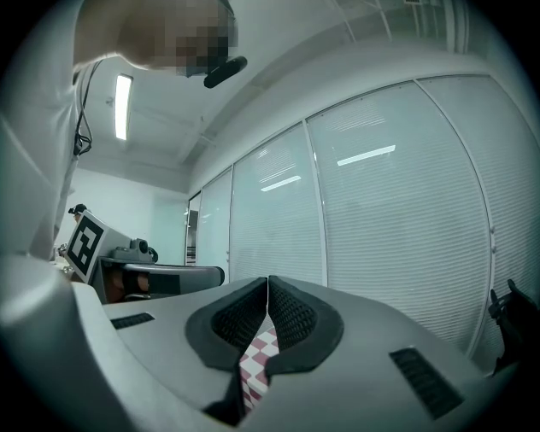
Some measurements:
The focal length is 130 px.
<question>Of point (189,230) and point (225,125), which one is farther from the camera?</question>
<answer>Point (189,230).</answer>
<question>Which object, point (168,223) or point (179,124), has more distance to the camera?</question>
<answer>Point (168,223).</answer>
<question>What is the distance between the camera and point (192,131)?</question>
<answer>6.7 ft.</answer>
<question>Is point (225,108) more than 3 ft from where the picture was taken? (yes/no)</question>
<answer>Yes.</answer>
<question>Need depth of point (319,194) from the camera.</question>
<answer>2.9 ft.</answer>
